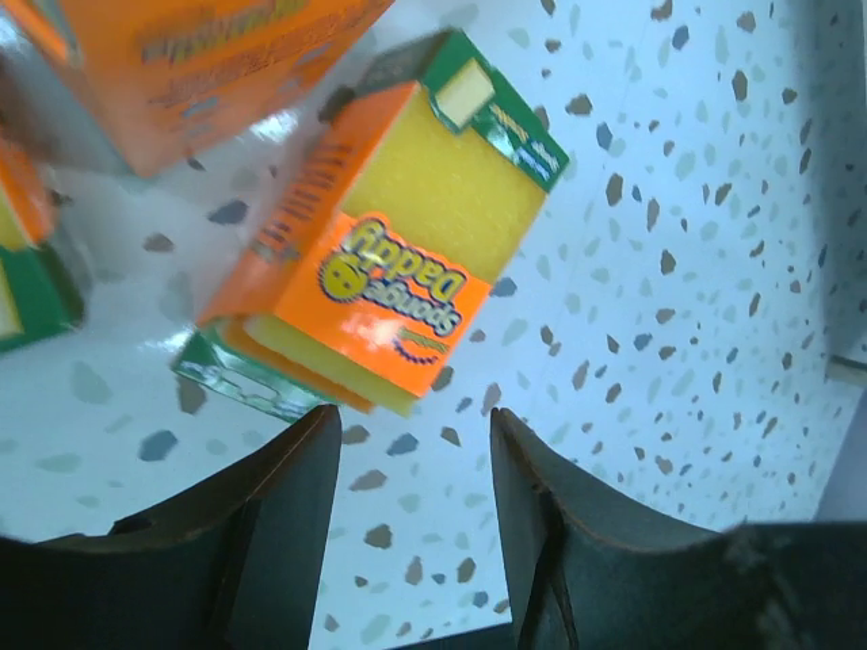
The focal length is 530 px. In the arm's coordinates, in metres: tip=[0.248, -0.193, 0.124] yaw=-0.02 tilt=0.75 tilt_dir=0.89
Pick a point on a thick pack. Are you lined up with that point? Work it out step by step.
Thick pack: pixel (385, 271)
Going straight down, the gripper lands at: (352, 366)
Offset right in the image: about 0.013 m
Offset up in the image: about 0.033 m
Image right, in the arm's axes = (cos(yaw), sin(yaw)) = (cos(-0.02), sin(-0.02)) = (1.000, -0.020)
Image up, in the arm's axes = (-sin(yaw), cos(yaw)) = (0.020, 1.000)
Move = offset right * image right + offset up * image up = 0.013 * (1.000, -0.020) + 0.033 * (0.020, 1.000) = (0.014, 0.033) m
Target = tip + move = (0.248, -0.193) + (0.014, 0.033) = (0.262, -0.160) m
Length of the move = sqrt(0.014^2 + 0.033^2) = 0.036 m
Lined up (within 0.02 m)? 0.036 >= 0.02, so no
